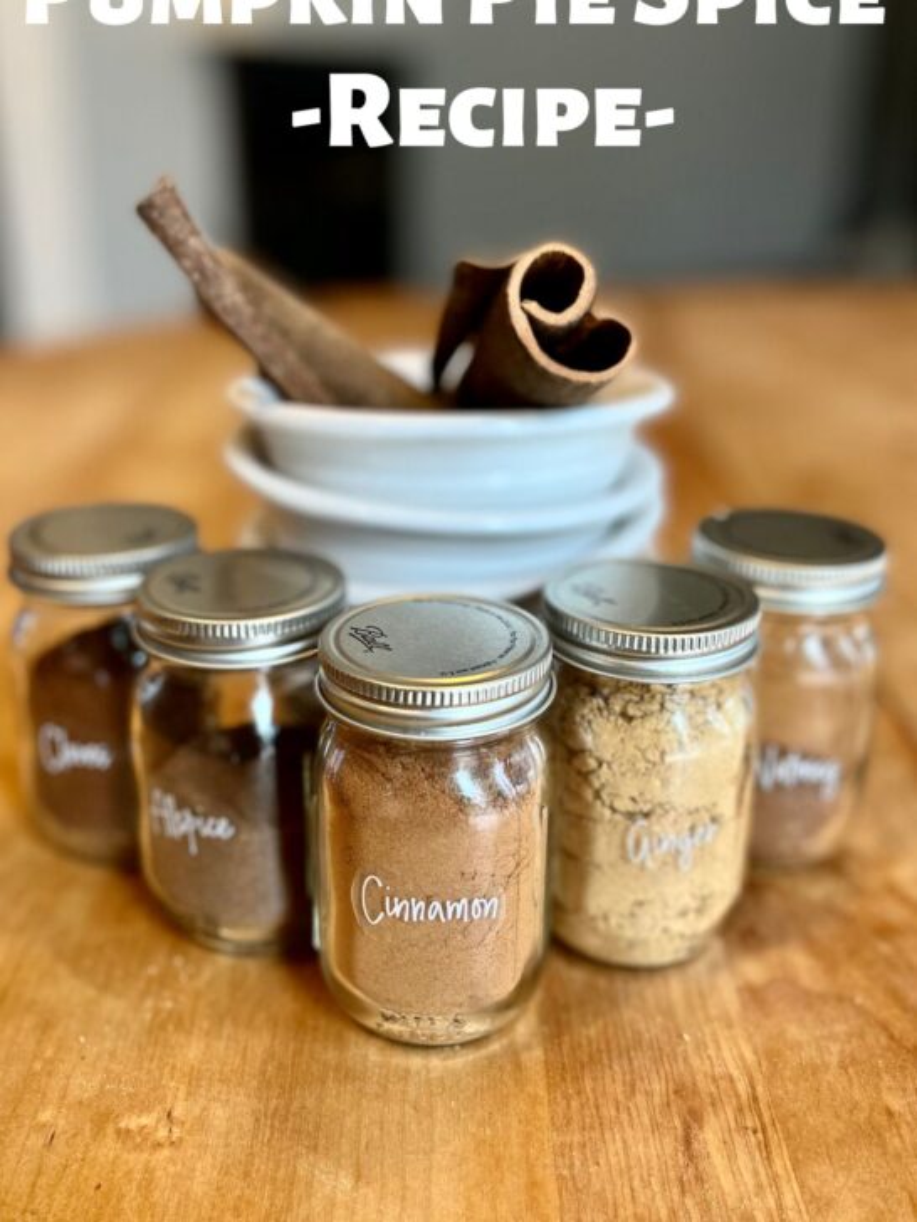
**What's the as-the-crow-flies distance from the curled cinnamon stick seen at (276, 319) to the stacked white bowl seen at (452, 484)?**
approx. 7.3 cm

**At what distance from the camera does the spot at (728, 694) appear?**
approx. 51.0 cm

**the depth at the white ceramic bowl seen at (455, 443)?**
approx. 53.8 cm

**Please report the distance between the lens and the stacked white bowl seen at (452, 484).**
approx. 55.0 cm

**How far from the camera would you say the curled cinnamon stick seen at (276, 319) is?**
approx. 55.4 cm

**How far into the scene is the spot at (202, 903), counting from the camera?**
approx. 52.7 cm

